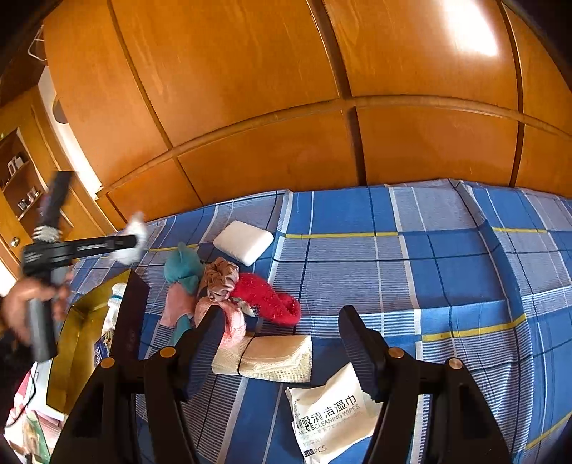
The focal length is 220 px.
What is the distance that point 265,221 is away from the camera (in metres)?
0.366

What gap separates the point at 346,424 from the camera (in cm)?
12.5

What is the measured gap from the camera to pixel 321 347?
20.1 centimetres

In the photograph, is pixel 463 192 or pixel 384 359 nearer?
pixel 384 359

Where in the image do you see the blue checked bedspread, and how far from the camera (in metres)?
(447,271), 0.211 metres

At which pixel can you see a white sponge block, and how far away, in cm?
[244,242], 31.6 cm

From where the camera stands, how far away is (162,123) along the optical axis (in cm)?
36.7

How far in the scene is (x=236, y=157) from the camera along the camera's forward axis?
0.410m

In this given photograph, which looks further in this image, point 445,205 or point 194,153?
point 194,153

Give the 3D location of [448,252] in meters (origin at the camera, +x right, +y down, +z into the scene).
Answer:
(0.217, 0.003, 0.227)

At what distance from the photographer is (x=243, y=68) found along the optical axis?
0.272m

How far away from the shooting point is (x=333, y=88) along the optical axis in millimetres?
275

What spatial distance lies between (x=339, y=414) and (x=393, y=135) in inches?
15.81

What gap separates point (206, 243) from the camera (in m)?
0.382

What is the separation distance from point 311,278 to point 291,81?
31.1cm

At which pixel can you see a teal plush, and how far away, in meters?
(182,266), 0.261 meters

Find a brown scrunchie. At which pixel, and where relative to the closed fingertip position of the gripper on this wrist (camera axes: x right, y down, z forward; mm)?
(222, 278), offset (-56, -9, 69)

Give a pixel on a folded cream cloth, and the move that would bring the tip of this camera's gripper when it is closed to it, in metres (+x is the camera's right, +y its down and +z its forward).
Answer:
(272,359), offset (-0.009, 0.055, 0.039)

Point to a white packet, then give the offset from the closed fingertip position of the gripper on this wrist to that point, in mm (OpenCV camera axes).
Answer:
[331,416], offset (39, 97, 6)

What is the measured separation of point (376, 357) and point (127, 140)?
63.0 cm

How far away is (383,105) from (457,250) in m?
0.253

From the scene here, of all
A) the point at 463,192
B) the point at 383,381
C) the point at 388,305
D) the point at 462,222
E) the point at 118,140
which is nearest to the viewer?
the point at 383,381

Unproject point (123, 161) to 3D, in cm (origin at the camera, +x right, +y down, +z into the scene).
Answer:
(-43.5, -24.4, 45.6)
